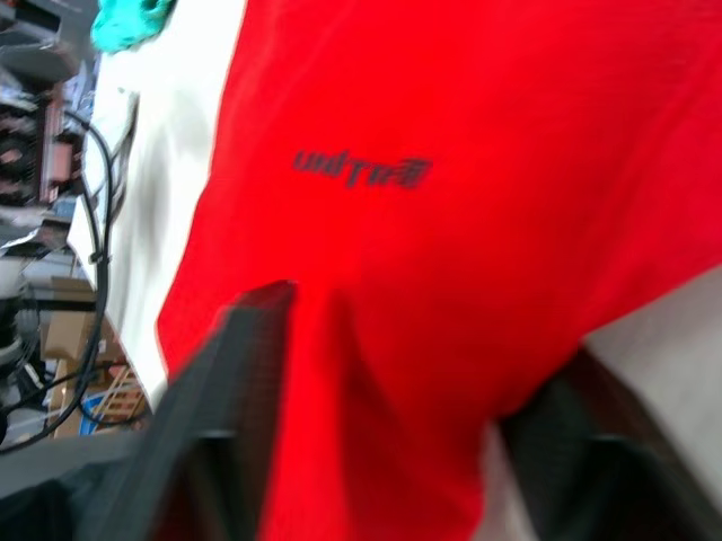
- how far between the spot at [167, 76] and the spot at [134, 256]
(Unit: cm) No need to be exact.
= 16
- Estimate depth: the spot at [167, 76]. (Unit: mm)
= 372
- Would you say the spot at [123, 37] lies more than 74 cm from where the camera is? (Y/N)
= N.
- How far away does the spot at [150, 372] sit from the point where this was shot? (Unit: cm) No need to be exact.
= 32
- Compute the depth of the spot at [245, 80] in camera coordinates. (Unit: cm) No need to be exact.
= 20
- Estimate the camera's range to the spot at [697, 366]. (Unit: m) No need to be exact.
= 0.07
